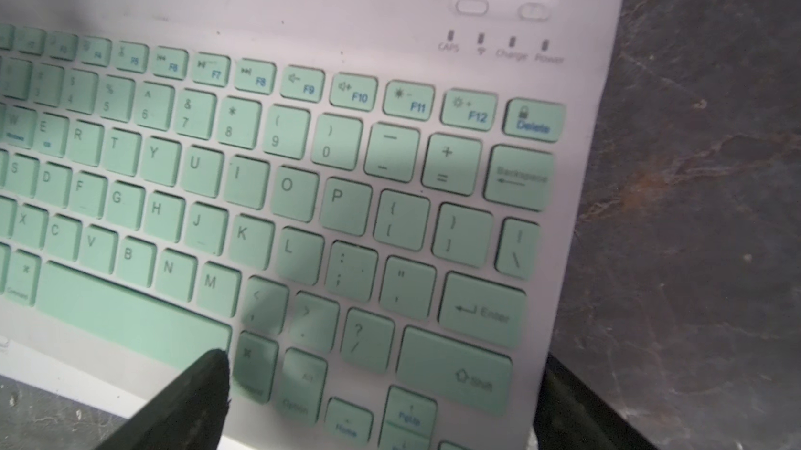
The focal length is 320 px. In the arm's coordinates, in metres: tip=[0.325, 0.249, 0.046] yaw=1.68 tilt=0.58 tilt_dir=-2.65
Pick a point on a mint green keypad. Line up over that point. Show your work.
Mint green keypad: at (363, 349)
Spot straight below the gripper: (378, 375)
Offset right in the image ≈ -0.004 m
Offset up in the image ≈ 0.007 m
Image right, in the arm's axes = (cos(yaw), sin(yaw)) = (cos(1.68), sin(1.68)) = (-0.109, 0.994)
Image up, in the arm's axes = (-sin(yaw), cos(yaw)) = (-0.994, -0.109)
Move = offset right × image right + offset up × image up = -0.004 × (-0.109, 0.994) + 0.007 × (-0.994, -0.109) = (-0.007, -0.005) m
New position = tip + move = (0.325, 0.249) + (-0.007, -0.005) = (0.318, 0.244) m
Distance to move = √((-0.007)² + (-0.005)²) = 0.009 m
Lined up before moving (within 0.02 m)? 0.009 < 0.02, so yes
